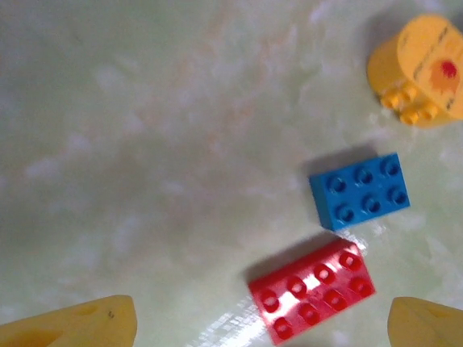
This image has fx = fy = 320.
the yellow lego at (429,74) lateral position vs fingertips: 0.086 m to the right
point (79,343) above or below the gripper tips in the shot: below
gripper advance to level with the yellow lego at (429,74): 0.107 m
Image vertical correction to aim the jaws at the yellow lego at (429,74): up
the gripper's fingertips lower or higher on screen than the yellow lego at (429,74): lower
